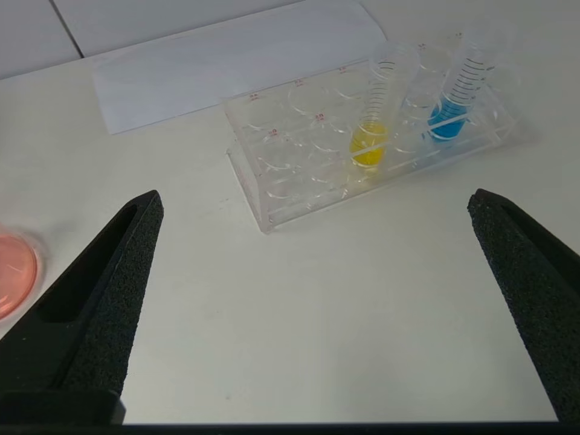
distance from camera to pixel <112, 22> (centimeters)? Use a full sentence.
=> The distance from the camera to pixel <112, 22> is 39.0 cm.
What's the camera depth reading for pixel <22, 184> (centimeters)? Use a full sentence.
=> The scene depth at pixel <22, 184> is 33.4 cm.
Depth-wise, pixel <535, 159> or pixel <306, 130>: which comes first? Use a full sentence.
=> Comparing how far pixel <535, 159> and pixel <306, 130> are from the camera, the nearer is pixel <306, 130>.
Can you measure pixel <306, 130> to pixel <308, 275> (centimeters)? Use a full sentence.
=> The direct distance between pixel <306, 130> and pixel <308, 275> works out to 11.1 cm.
What's the depth to pixel <95, 22> (centimeters)? Use a full sentence.
=> Along the camera's viewing axis, pixel <95, 22> is 38.4 cm out.
Range to pixel <308, 275> (centimeters)? Use a full sentence.
=> Along the camera's viewing axis, pixel <308, 275> is 30.5 cm out.
Are the camera and pixel <172, 223> less than 65 cm apart? (Y/N)
=> Y
